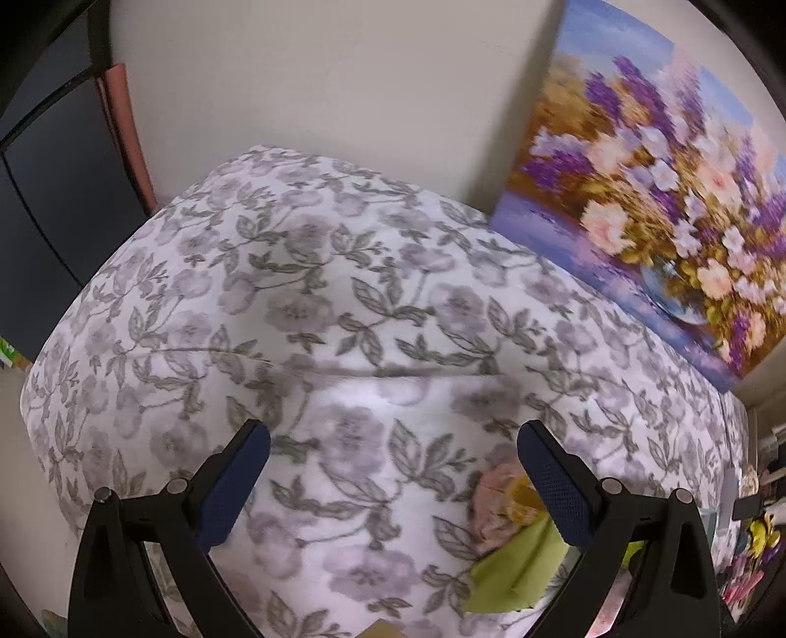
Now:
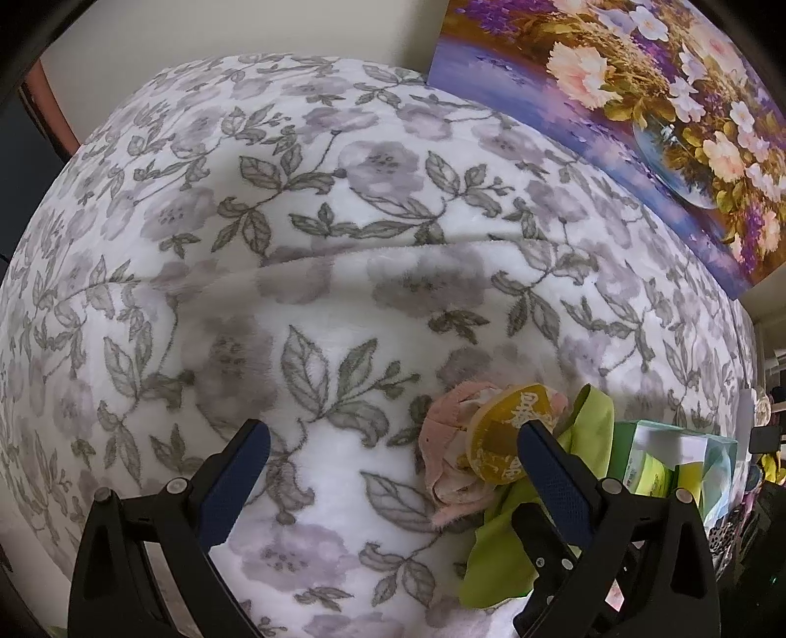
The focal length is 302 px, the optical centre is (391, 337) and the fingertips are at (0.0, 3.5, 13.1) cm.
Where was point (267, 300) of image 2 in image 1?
[381, 400]
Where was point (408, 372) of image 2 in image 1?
[469, 455]
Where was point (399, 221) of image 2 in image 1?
[469, 354]
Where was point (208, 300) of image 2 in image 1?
[336, 392]
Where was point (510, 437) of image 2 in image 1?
[530, 495]
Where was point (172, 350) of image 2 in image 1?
[301, 421]
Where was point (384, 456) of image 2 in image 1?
[449, 507]
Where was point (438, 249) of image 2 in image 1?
[495, 379]
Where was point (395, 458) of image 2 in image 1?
[455, 509]
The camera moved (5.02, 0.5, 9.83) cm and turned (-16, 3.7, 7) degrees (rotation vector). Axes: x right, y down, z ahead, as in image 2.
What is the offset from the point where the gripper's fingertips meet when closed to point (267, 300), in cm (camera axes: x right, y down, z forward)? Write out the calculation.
Match in image 1: (381, 400)
Lens distortion: too large to triangulate
Depth ≈ 16.7 cm
Right of the camera ≈ -7.3 cm
Down from the camera ≈ -2.2 cm
Offset = (right, down, depth) - fingertips = (-7.3, -2.2, 16.7) - (0.0, 3.5, 13.1) = (-7.3, -5.7, 3.6) cm
Would the fingertips close on that exact spot? no
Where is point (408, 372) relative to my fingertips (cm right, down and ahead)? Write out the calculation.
Match in image 1: (469, 455)
Lens distortion: too large to triangulate
Depth ≈ 17.0 cm
Right of the camera = (x - centre x) * depth / focal length = (408 - 391) * 17.0 / 302 = 1.0 cm
Down from the camera = (y - centre y) * depth / focal length = (372 - 337) * 17.0 / 302 = 2.0 cm
Offset = (right, down, depth) - fingertips = (1.0, 2.0, 17.0) - (0.0, 3.5, 13.1) = (1.0, -1.5, 3.9) cm
Would the fingertips close on that exact spot? no
